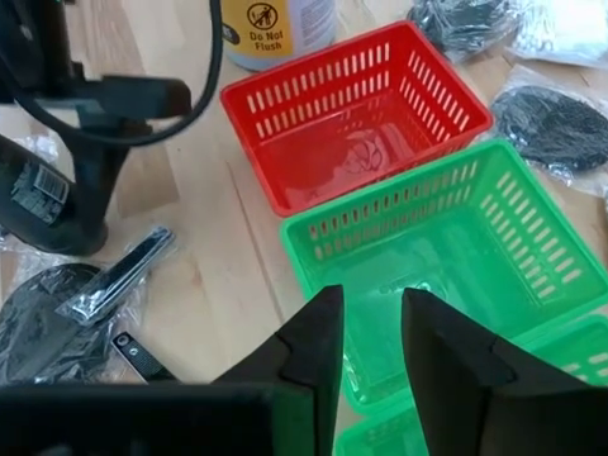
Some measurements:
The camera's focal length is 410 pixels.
Query: So how far away from us is the surface at (430,188) in this picture? Tell me briefly.
Result: Maybe 0.262 metres.
Query: Looking at this photo, what's the depth of the surface at (267,44)? Tell me briefly.
Result: Looks like 0.343 metres.
Query: What's the depth to the green bin seen at (447,265)? Tell me briefly.
Result: About 0.274 metres.
